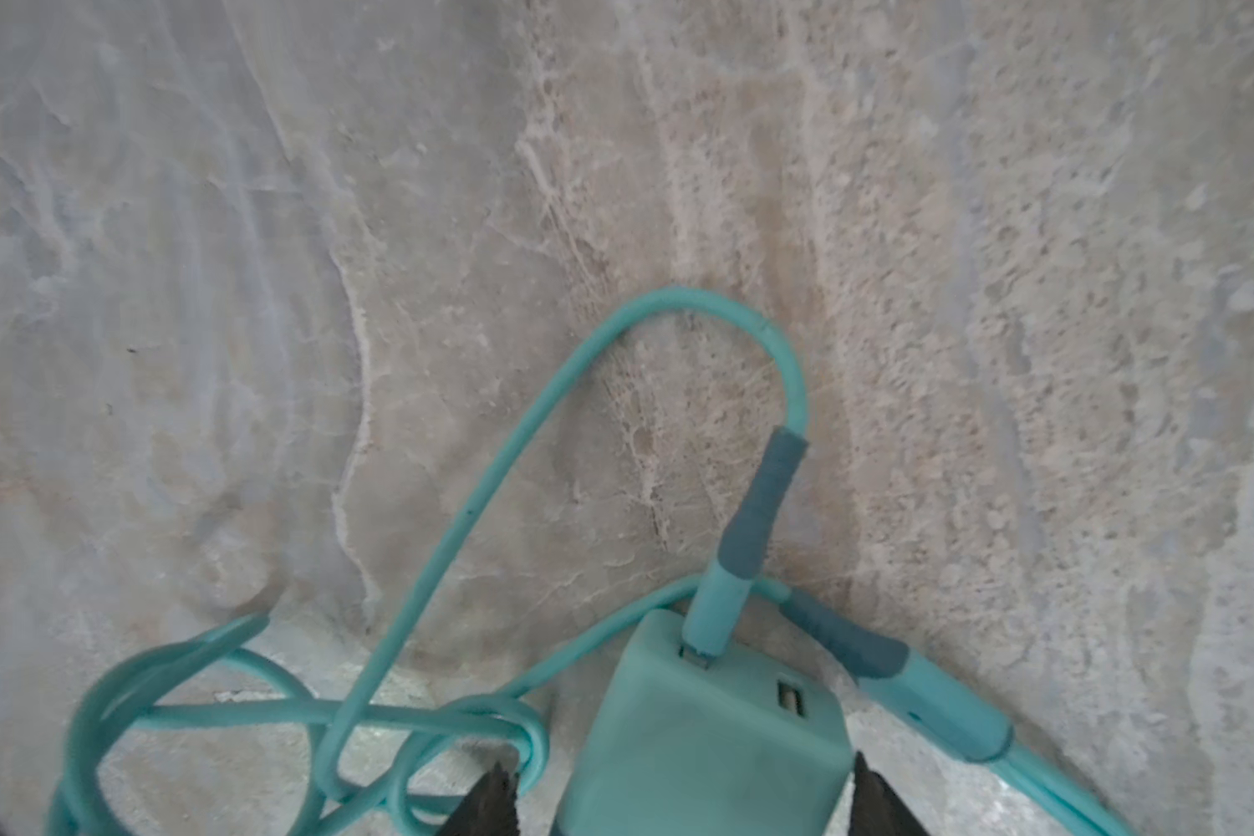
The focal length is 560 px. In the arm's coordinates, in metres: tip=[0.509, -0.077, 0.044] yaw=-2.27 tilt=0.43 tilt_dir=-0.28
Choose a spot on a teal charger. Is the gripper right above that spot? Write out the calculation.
Teal charger: pixel (716, 760)
Where the gripper would land: (671, 806)
Error right in the picture ≈ 0.008 m
Error up in the picture ≈ 0.011 m
Picture right, in the arm's axes = (cos(yaw), sin(yaw)) = (cos(-2.27), sin(-2.27)) = (-0.644, -0.765)
Picture up, in the arm's axes = (-sin(yaw), cos(yaw)) = (0.765, -0.644)
Move = error right × picture right + error up × picture up = 0.008 × (-0.644, -0.765) + 0.011 × (0.765, -0.644) = (0.003, -0.013) m
Target = tip + move = (0.509, -0.077) + (0.003, -0.013) = (0.512, -0.090) m
Length of the move = √(0.003² + (-0.013)²) = 0.013 m
Lined up (within 0.02 m)? 0.013 < 0.02, so yes
